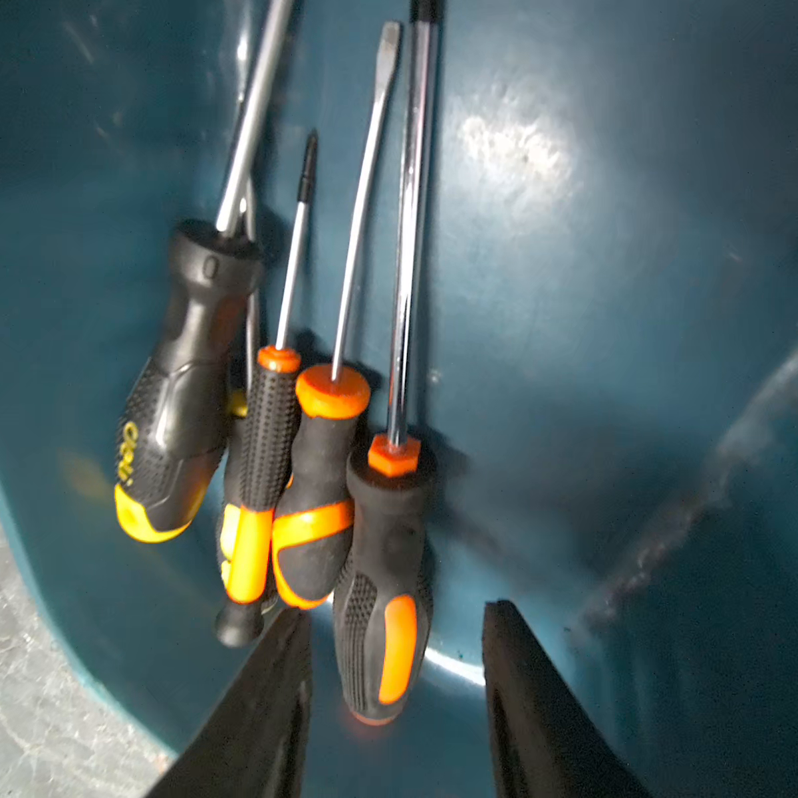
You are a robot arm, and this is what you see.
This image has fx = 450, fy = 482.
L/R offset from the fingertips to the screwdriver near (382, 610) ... left by 0.3 inches
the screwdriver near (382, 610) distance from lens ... 4.9 inches
